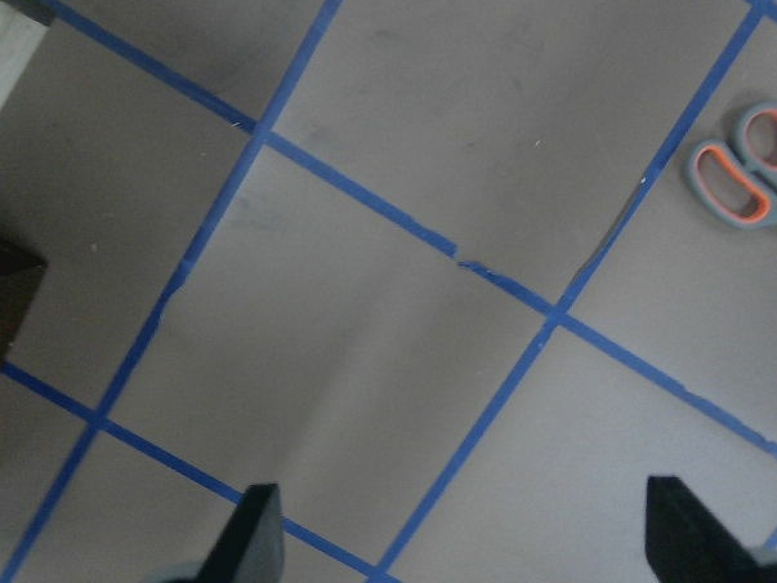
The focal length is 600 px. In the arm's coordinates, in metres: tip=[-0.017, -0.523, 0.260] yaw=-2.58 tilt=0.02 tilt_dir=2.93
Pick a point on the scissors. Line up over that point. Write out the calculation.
Scissors: pixel (768, 177)
Spot straight below the gripper: (430, 315)
Error right in the image ≈ 0.225 m
Error up in the image ≈ 0.090 m
Image right, in the arm's axes = (cos(yaw), sin(yaw)) = (cos(-2.58), sin(-2.58)) = (-0.846, -0.533)
Image up, in the arm's axes = (-sin(yaw), cos(yaw)) = (0.533, -0.846)
Move = error right · image right + error up · image up = 0.225 · (-0.846, -0.533) + 0.090 · (0.533, -0.846) = (-0.142, -0.196) m
Target = tip + move = (-0.017, -0.523) + (-0.142, -0.196) = (-0.159, -0.719) m
Length of the move = √((-0.142)² + (-0.196)²) = 0.242 m
Lined up before the move (within 0.02 m)? 0.242 ≥ 0.02, so no
